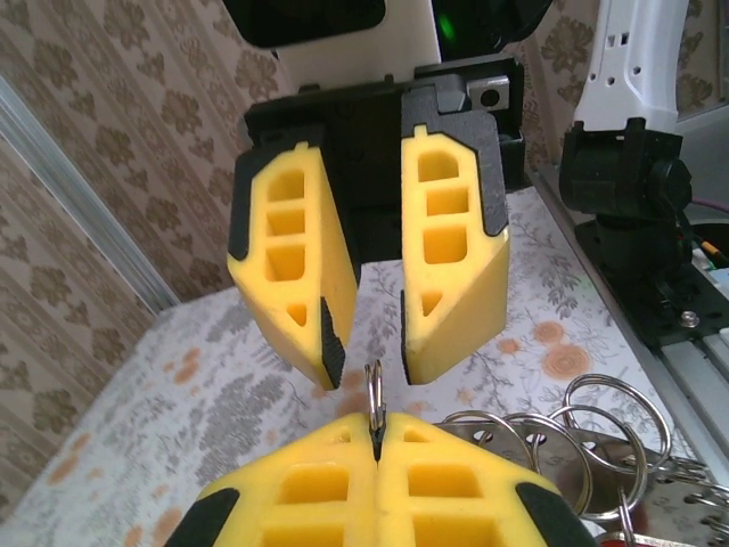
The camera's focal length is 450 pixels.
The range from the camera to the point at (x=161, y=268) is 0.87 m.
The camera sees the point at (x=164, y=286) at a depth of 0.88 m.
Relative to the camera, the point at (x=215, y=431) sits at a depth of 0.50 m.
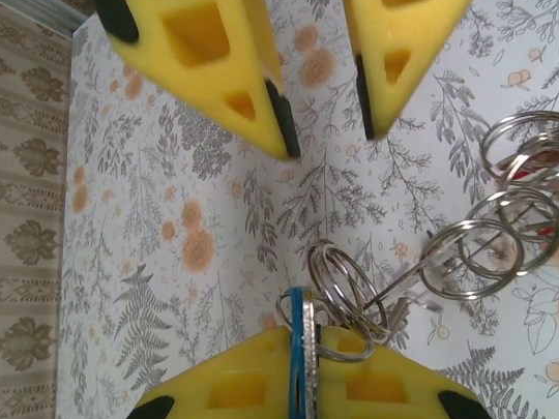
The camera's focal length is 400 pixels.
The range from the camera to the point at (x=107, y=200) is 0.55 m.
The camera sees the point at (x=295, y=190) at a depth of 0.37 m.
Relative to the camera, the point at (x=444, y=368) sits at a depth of 0.27 m.
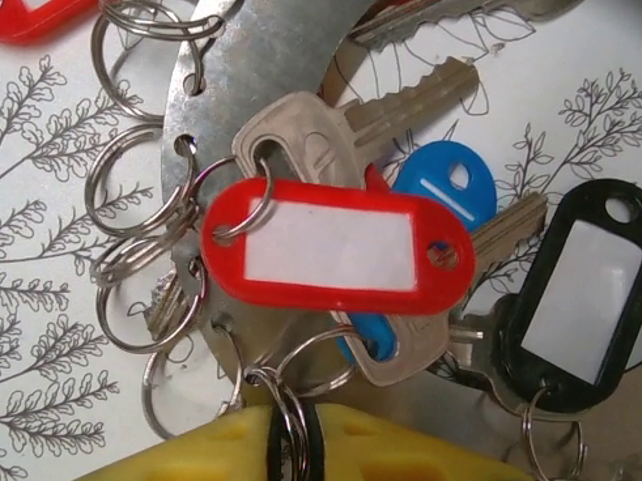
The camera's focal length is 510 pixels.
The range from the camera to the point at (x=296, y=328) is 0.10 m.
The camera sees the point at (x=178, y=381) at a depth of 0.10 m.
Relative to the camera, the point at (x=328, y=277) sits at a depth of 0.09 m.
